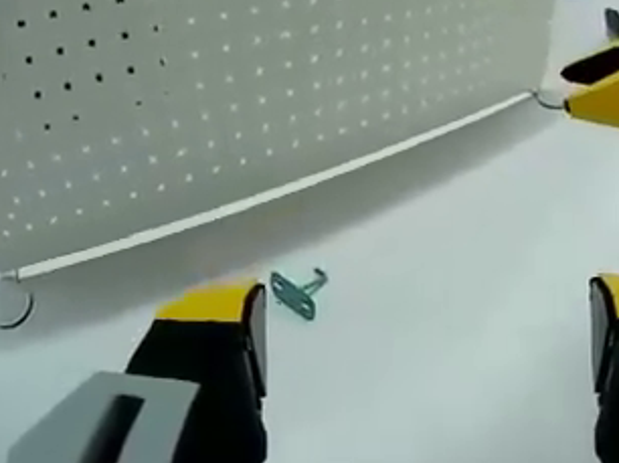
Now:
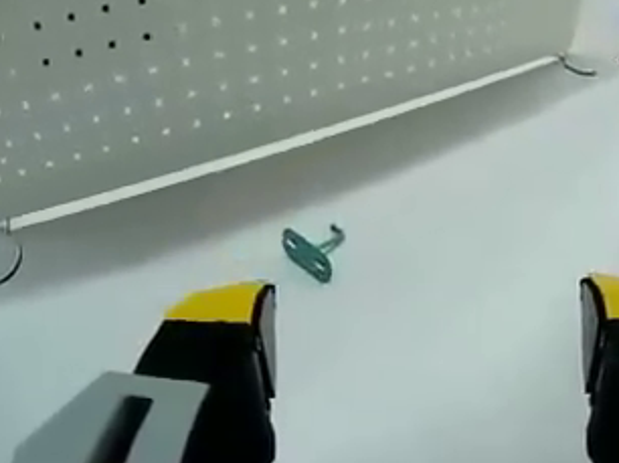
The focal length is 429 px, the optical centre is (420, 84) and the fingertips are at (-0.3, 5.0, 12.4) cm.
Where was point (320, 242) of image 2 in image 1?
[304, 283]
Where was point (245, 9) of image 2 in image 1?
[226, 73]
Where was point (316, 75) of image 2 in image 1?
[296, 128]
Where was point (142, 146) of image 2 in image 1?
[139, 200]
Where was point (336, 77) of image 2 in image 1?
[315, 129]
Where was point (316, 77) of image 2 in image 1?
[296, 130]
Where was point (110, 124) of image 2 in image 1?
[109, 181]
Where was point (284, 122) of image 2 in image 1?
[268, 173]
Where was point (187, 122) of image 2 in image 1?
[179, 177]
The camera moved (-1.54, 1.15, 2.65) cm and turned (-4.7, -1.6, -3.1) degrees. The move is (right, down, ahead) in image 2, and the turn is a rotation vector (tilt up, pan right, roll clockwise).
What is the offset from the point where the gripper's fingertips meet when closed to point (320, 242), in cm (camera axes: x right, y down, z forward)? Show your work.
Same point in image 1: (304, 283)
Lens distortion: too large to triangulate
Estimated depth ≈ 27.7 cm
Right of the camera ≈ -6.9 cm
Down from the camera ≈ 10.9 cm
Offset = (right, down, depth) - fingertips = (-6.9, 10.9, 27.7) - (-0.3, 5.0, 12.4) = (-6.6, 5.9, 15.3) cm
Between the fingers? no
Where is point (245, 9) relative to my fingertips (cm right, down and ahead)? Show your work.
Same point in image 1: (226, 73)
Lens distortion: too large to triangulate
Estimated depth ≈ 28.6 cm
Right of the camera ≈ -12.5 cm
Down from the camera ≈ -5.4 cm
Offset = (right, down, depth) - fingertips = (-12.5, -5.4, 28.6) - (-0.3, 5.0, 12.4) = (-12.2, -10.4, 16.2) cm
Between the fingers? no
